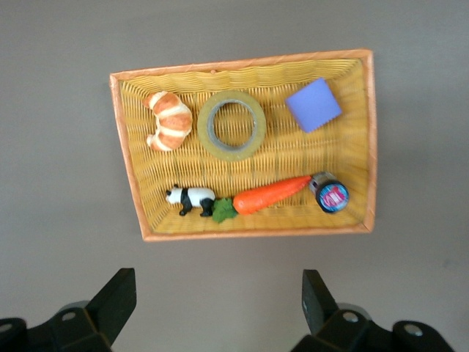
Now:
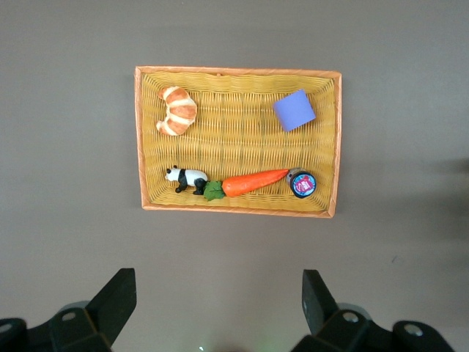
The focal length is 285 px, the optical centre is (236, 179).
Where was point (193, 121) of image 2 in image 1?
[189, 131]
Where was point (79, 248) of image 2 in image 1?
[83, 283]
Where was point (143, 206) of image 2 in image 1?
[144, 238]
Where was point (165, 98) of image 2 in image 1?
[152, 107]
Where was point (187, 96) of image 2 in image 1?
[178, 102]
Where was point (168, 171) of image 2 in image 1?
[168, 192]
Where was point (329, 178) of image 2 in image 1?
[363, 183]
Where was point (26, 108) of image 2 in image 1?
out of view
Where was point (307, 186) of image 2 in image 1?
[337, 199]
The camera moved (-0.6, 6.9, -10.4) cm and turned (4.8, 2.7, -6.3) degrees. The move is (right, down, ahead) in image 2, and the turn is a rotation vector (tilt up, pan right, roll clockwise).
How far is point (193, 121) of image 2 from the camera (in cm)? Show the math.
In image 1: (189, 131)
Lens distortion: small
Without the rotation = (189, 131) rotated by (-4.8, -2.7, 6.3) degrees = (180, 149)
Disparity in y = 149 - 121 = 28 px
Pixels from centre = 149 - 179 = -30 px
Depth = (focal length * move down - pixels from centre * move ahead) / disparity = (285 * 6.9 - (-30) * (-10.4)) / 28 = (1966.5 - 312) / 28 = 1654.5 / 28 = 59.1 cm
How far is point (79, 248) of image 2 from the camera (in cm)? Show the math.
In image 1: (83, 283)
Lens distortion: small
Without the rotation = (83, 283) rotated by (-4.8, -2.7, 6.3) degrees = (47, 295)
Disparity in y = 295 - 248 = 47 px
Pixels from centre = 295 - 179 = 116 px
Depth = (focal length * move down - pixels from centre * move ahead) / disparity = (285 * 6.9 - 116 * (-10.4)) / 47 = (1966.5 - (-1206.4)) / 47 = 3172.9 / 47 = 67.5 cm
